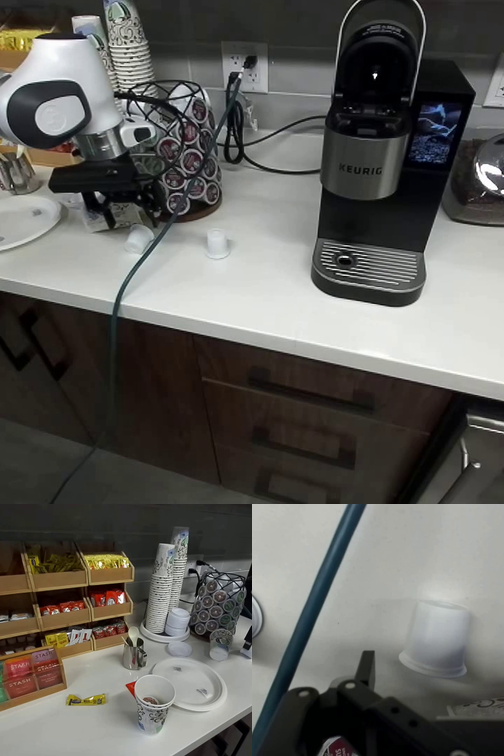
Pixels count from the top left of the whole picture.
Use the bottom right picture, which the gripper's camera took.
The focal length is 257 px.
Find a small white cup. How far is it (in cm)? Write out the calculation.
Position in the image: (438, 638)
Edges: (406, 634), (467, 643)
Apparent span = √((467 − 406)² + (643 − 634)²) = 62 px
True span ≈ 4.3 cm
Depth = focal length × true span ÷ apparent span = 257 × 4.3 ÷ 62 = 17.8 cm
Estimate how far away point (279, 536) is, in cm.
18.5
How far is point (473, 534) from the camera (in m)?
0.176
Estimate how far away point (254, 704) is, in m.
0.254
